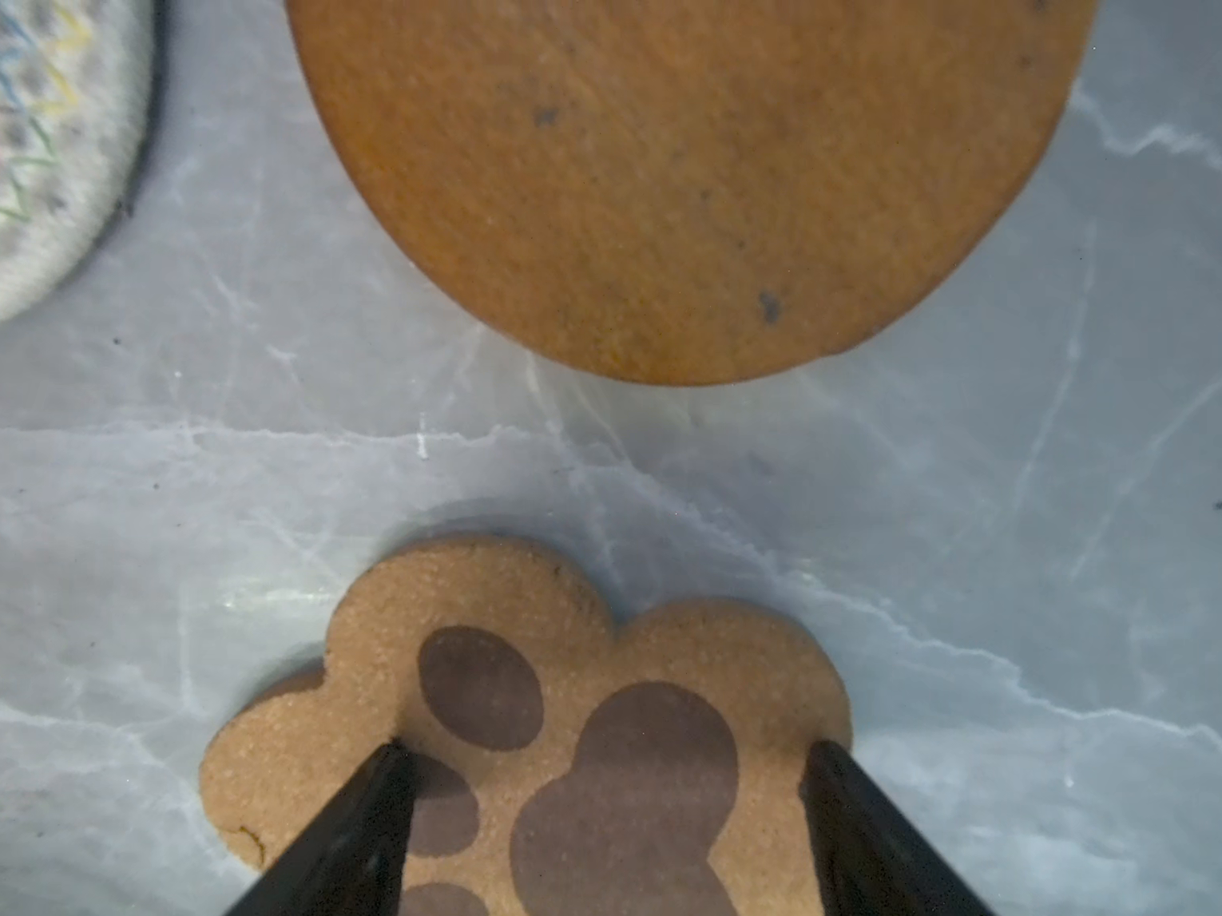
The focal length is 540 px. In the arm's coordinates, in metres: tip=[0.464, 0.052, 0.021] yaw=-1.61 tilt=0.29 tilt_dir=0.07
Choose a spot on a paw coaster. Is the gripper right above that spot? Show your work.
Paw coaster: pixel (612, 750)
Spot straight below the gripper: (613, 758)
Error right in the image ~ 0.000 m
Error up in the image ~ 0.001 m
Image right, in the arm's axes = (cos(yaw), sin(yaw)) = (cos(-1.61), sin(-1.61)) = (-0.039, -0.999)
Image up, in the arm's axes = (-sin(yaw), cos(yaw)) = (0.999, -0.039)
Move = error right * image right + error up * image up = 0.000 * (-0.039, -0.999) + 0.001 * (0.999, -0.039) = (0.001, 0.000) m
New position = tip + move = (0.464, 0.052) + (0.001, 0.000) = (0.465, 0.052) m
Length of the move = sqrt(0.001**2 + 0.000**2) = 0.001 m
Lined up (within 0.02 m)? 0.001 < 0.02, so yes
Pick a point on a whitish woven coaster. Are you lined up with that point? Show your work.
Whitish woven coaster: pixel (10, 88)
Spot straight below the gripper: (613, 758)
Error right in the image ~ -0.091 m
Error up in the image ~ 0.104 m
Image right, in the arm's axes = (cos(yaw), sin(yaw)) = (cos(-1.61), sin(-1.61)) = (-0.039, -0.999)
Image up, in the arm's axes = (-sin(yaw), cos(yaw)) = (0.999, -0.039)
Move = error right * image right + error up * image up = -0.091 * (-0.039, -0.999) + 0.104 * (0.999, -0.039) = (0.107, 0.087) m
New position = tip + move = (0.464, 0.052) + (0.107, 0.087) = (0.571, 0.139) m
Length of the move = sqrt(0.107**2 + 0.087**2) = 0.138 m
Lined up (within 0.02 m)? 0.138 >= 0.02, so no
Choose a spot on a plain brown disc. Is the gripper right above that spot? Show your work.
Plain brown disc: pixel (687, 184)
Spot straight below the gripper: (613, 758)
Error right in the image ~ 0.011 m
Error up in the image ~ 0.089 m
Image right, in the arm's axes = (cos(yaw), sin(yaw)) = (cos(-1.61), sin(-1.61)) = (-0.039, -0.999)
Image up, in the arm's axes = (-sin(yaw), cos(yaw)) = (0.999, -0.039)
Move = error right * image right + error up * image up = 0.011 * (-0.039, -0.999) + 0.089 * (0.999, -0.039) = (0.088, -0.014) m
New position = tip + move = (0.464, 0.052) + (0.088, -0.014) = (0.552, 0.038) m
Length of the move = sqrt(0.088**2 + (-0.014)**2) = 0.089 m
Lined up (within 0.02 m)? 0.089 >= 0.02, so no
